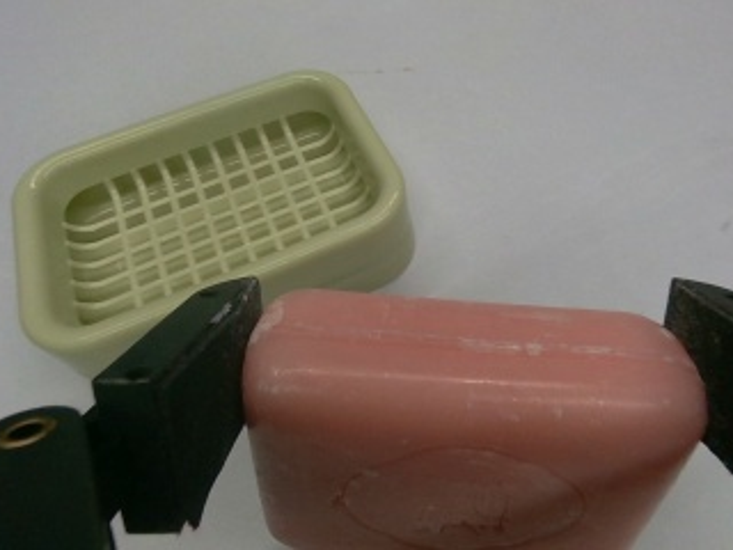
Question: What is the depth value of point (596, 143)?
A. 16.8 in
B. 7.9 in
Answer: B.

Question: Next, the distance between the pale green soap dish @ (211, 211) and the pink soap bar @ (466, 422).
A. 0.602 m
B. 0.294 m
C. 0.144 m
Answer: C.

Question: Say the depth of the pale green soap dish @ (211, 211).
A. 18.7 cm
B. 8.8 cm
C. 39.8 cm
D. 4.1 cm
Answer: A.

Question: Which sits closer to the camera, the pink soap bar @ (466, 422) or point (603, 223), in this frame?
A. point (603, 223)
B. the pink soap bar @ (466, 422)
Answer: B.

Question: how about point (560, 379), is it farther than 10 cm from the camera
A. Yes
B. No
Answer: B.

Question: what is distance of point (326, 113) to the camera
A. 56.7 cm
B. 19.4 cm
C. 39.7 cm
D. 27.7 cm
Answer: B.

